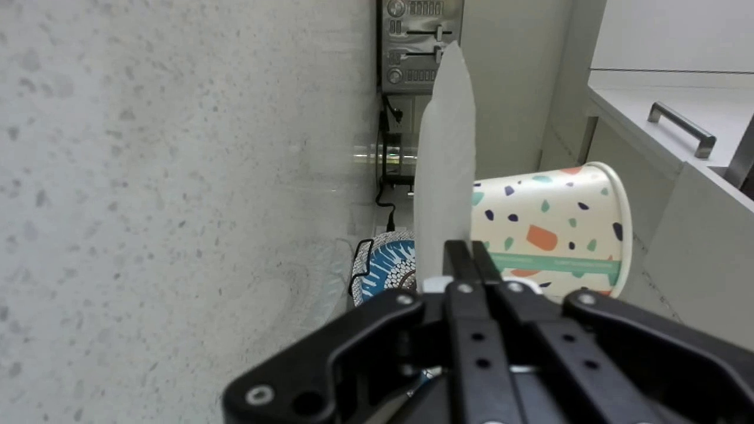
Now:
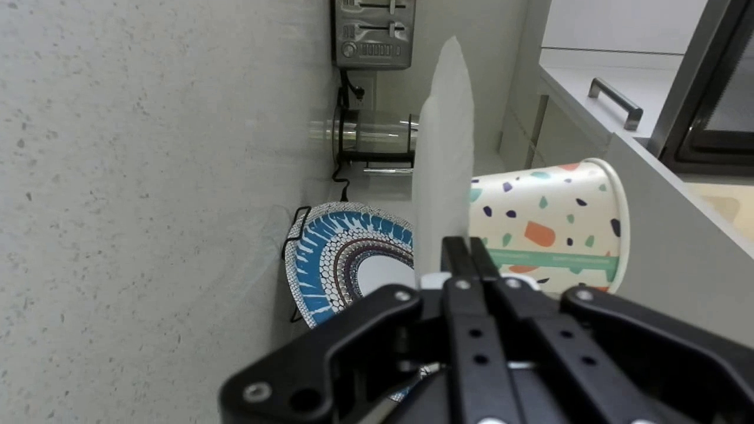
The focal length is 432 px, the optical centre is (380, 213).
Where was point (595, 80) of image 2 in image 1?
[655, 104]
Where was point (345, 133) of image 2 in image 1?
[388, 157]
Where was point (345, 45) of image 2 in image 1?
[391, 72]
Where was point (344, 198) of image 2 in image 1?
[390, 223]
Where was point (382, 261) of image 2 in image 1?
hidden
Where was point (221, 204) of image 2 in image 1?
[318, 253]
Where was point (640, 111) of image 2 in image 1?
[712, 138]
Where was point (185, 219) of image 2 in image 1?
[299, 278]
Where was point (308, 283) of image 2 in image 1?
hidden
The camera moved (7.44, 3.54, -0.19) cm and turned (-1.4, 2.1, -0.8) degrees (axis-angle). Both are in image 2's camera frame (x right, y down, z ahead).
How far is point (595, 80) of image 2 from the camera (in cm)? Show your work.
In image 1: (655, 104)
Lens distortion: small
With the camera's turn undone = (655, 104) rotated by (1.4, -2.1, 0.8) degrees = (636, 99)
Disparity in x = 636 - 595 = 41 px
Pixels from centre = 636 - 380 = 256 px
Depth = (focal length · move right - pixels from centre · move ahead) / disparity = (432 · 7.44 - 256 · (-0.19)) / 41 = (3214.08 - (-48.64)) / 41 = 3262.72 / 41 = 79.6 cm
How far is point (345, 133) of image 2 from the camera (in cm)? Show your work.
In image 1: (388, 157)
Lens distortion: small
With the camera's turn undone = (388, 157) rotated by (1.4, -2.1, 0.8) degrees = (373, 146)
Disparity in x = 373 - 345 = 28 px
Pixels from centre = 373 - 380 = -7 px
Depth = (focal length · move right - pixels from centre · move ahead) / disparity = (432 · 7.44 - (-7) · (-0.19)) / 28 = (3214.08 - 1.33) / 28 = 3212.75 / 28 = 114.7 cm
